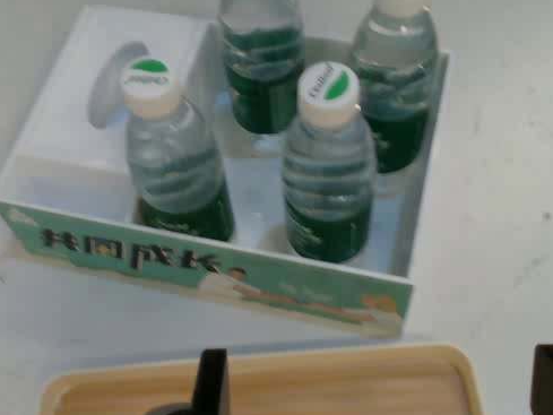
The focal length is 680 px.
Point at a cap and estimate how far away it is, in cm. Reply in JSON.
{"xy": [327, 84], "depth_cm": 35.8}
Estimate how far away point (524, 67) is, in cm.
59.2
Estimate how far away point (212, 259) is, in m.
0.474
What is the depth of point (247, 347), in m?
0.497
